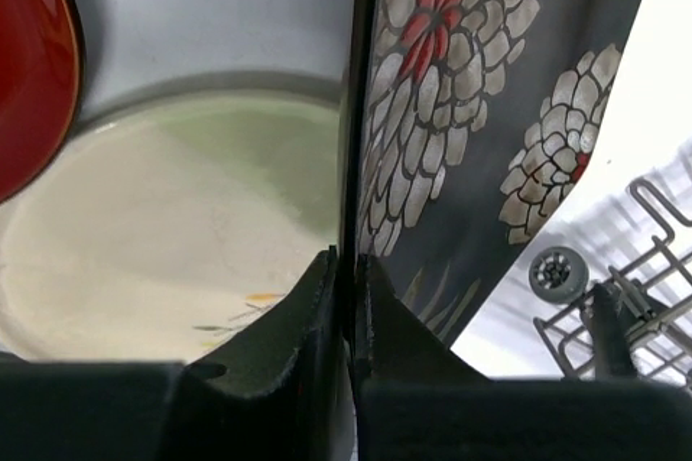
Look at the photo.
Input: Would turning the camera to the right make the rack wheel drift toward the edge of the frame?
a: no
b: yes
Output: a
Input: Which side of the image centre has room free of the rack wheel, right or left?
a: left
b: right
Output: a
